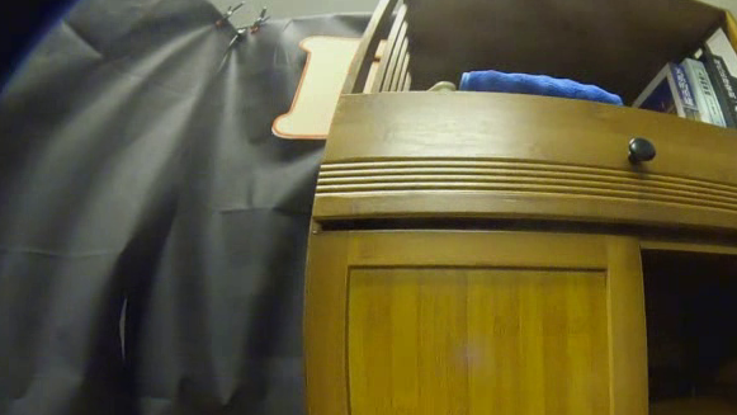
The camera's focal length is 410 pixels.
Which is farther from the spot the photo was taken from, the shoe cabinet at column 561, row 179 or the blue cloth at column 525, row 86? blue cloth
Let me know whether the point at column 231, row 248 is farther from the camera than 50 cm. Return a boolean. True
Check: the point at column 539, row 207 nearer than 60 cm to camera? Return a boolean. True
